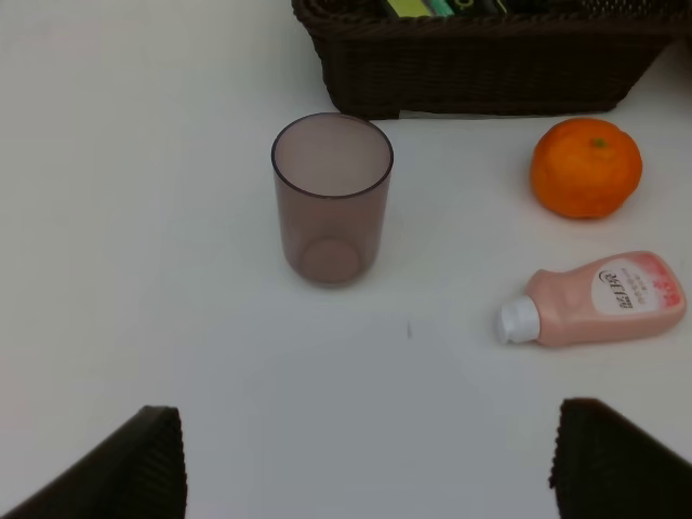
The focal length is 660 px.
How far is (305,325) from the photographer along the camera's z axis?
42.6 centimetres

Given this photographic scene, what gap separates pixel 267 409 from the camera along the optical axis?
39.2 cm

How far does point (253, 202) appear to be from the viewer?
0.487m

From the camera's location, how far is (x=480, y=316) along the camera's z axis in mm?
432

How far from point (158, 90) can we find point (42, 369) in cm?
26.0

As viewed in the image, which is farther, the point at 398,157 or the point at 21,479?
the point at 398,157

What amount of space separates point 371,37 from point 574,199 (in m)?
0.180

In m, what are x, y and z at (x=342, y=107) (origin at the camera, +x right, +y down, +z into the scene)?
(-0.001, -0.121, 0.533)

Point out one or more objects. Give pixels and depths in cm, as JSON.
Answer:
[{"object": "pink bottle", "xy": [600, 311], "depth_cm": 39.9}, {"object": "mauve cup", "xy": [331, 197], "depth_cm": 35.5}]

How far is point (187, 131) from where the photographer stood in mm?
529

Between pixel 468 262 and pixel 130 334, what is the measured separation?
231 mm

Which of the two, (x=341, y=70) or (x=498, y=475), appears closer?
(x=498, y=475)

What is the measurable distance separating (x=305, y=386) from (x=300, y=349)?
0.025 metres

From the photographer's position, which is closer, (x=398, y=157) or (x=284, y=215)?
(x=284, y=215)

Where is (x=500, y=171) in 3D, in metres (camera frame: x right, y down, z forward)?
(0.121, -0.066, 0.509)

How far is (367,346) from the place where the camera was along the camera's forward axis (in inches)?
16.44

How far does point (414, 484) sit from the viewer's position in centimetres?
36.7

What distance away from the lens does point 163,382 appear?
0.402 m
